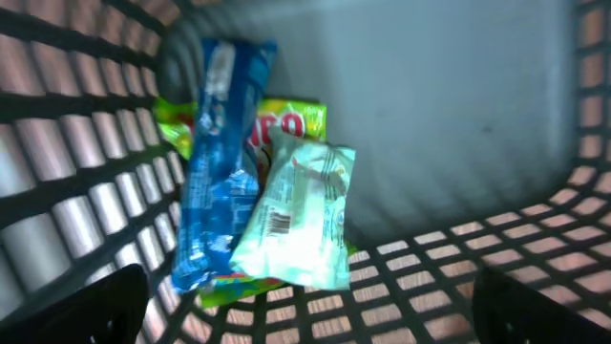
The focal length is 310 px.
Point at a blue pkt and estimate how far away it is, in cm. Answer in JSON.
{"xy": [214, 163], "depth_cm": 20.6}
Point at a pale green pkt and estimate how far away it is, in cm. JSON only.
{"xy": [296, 216], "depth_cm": 20.6}
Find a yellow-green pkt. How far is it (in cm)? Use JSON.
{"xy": [286, 118], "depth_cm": 25.7}
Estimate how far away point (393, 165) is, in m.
0.291
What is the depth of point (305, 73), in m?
0.264
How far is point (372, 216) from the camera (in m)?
0.299
